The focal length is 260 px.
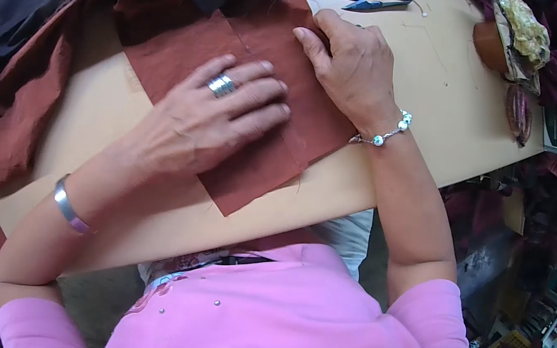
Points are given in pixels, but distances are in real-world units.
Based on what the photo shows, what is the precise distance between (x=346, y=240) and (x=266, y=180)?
0.727 ft

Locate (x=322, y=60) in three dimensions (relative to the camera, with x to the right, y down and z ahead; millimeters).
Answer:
(38, -95, 197)

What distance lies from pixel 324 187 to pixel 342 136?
0.052 meters

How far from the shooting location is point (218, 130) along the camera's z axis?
17.9 centimetres

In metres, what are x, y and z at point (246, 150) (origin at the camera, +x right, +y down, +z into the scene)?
(-0.028, -0.021, 0.223)

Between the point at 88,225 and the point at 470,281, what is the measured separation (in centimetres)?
212.3

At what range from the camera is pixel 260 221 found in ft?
0.788

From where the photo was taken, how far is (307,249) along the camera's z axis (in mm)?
291

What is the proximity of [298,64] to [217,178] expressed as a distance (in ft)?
0.427

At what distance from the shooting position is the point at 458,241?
68.7 cm

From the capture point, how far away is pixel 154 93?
0.665 feet

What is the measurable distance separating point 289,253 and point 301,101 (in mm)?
165

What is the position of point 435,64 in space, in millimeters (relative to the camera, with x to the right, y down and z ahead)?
(193, -139, 250)

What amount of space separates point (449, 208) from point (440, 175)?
545 millimetres

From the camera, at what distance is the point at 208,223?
0.759ft

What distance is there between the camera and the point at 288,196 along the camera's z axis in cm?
24.1

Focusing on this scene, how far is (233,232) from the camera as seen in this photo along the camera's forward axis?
0.237 metres

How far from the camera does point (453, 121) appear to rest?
26.4 cm
